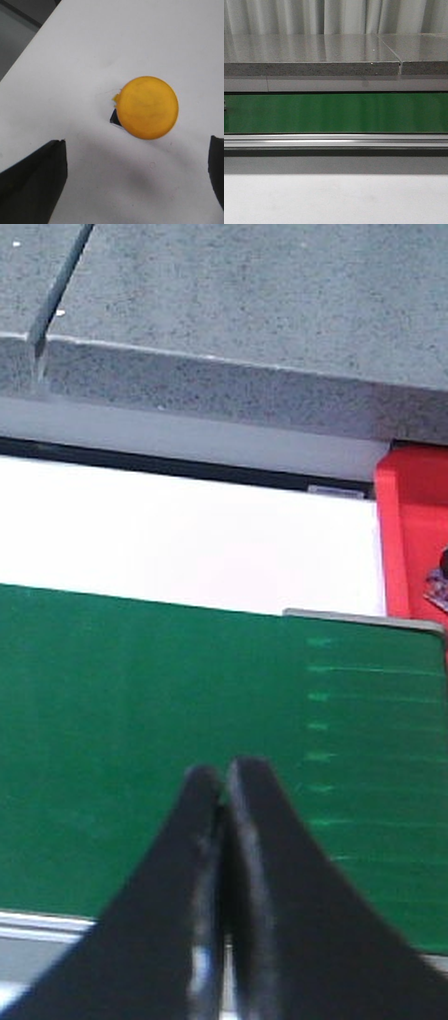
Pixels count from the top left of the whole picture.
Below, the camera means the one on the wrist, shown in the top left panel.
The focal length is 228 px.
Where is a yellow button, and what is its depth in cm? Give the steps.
Position in the image: (147, 107)
Edge pixels: (120, 91), (174, 124)
Size in pixels = √((174 - 120)² + (124 - 91)²) = 63 px
True size ≈ 3.9 cm
Distance from the camera = focal length × true size / size in pixels = 228 × 3.9 / 63 = 14.1 cm
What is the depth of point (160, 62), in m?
0.226
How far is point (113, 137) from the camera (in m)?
0.207
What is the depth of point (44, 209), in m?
0.087
